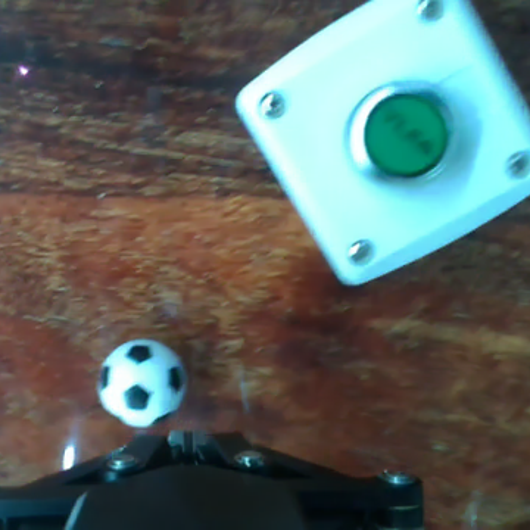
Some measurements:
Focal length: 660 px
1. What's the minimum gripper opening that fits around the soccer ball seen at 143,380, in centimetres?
3.4 centimetres
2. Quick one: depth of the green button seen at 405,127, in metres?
0.183 metres
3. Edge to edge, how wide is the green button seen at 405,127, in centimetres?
2.2 centimetres
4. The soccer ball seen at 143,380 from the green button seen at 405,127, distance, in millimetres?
139 millimetres
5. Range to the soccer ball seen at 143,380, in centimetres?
26.2 centimetres
